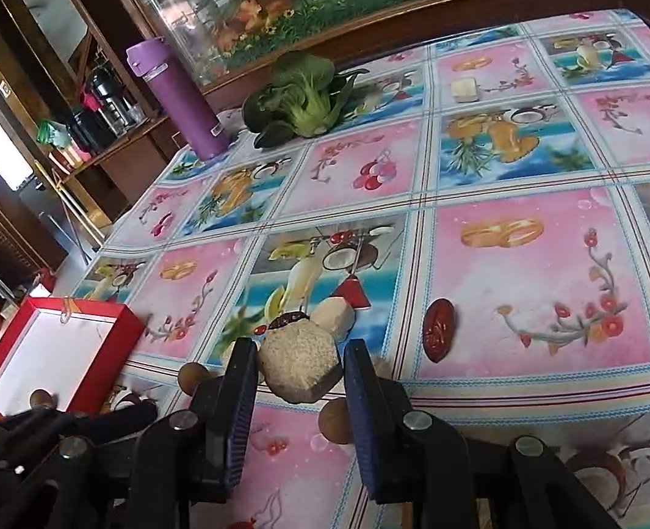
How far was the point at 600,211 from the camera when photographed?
0.18 metres

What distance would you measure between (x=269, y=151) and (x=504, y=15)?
0.99 m

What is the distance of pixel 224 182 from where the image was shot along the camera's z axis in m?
0.45

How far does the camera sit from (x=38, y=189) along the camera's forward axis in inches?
138.99

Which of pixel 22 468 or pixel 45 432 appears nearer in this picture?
pixel 22 468

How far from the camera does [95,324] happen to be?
33.4cm

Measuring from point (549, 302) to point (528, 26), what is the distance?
429 mm

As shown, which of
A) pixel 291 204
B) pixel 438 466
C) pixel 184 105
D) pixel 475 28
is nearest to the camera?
pixel 438 466

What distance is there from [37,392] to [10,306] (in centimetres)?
396.9

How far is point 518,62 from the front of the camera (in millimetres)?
352

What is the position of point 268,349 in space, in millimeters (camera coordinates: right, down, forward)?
(-18, 28, 122)

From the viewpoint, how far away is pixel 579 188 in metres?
0.20

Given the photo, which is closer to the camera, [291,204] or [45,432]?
[45,432]

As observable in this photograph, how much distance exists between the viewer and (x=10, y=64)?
1.31m

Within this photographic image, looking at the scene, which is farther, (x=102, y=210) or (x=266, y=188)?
(x=102, y=210)

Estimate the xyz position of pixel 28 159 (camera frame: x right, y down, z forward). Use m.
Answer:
(-1.835, -0.642, 1.739)

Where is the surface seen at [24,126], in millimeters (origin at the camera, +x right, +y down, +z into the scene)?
(-1726, -790, 1543)

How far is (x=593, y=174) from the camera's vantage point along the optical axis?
205mm

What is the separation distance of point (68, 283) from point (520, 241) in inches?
130.92

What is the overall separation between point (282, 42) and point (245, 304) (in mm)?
1231

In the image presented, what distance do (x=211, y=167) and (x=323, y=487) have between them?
0.47 m

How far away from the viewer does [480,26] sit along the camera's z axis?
0.94 metres

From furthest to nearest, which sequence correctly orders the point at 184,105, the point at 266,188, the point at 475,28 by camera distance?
the point at 475,28
the point at 184,105
the point at 266,188
